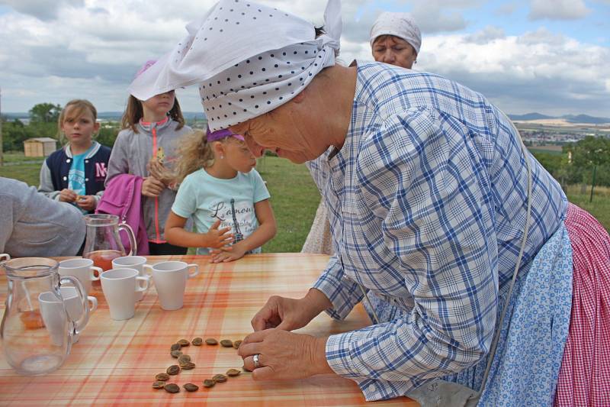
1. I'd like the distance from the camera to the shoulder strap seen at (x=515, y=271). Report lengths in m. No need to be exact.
approx. 1.43 m
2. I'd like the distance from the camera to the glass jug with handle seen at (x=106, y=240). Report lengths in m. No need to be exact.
approx. 1.94 m
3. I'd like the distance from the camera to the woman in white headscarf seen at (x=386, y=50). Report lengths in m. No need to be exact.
approx. 3.04 m
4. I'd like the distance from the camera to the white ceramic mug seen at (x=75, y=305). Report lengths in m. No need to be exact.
approx. 1.59 m
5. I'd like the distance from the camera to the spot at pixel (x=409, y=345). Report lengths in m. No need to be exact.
approx. 1.37 m
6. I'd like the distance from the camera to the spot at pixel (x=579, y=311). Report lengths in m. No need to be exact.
approx. 1.43 m
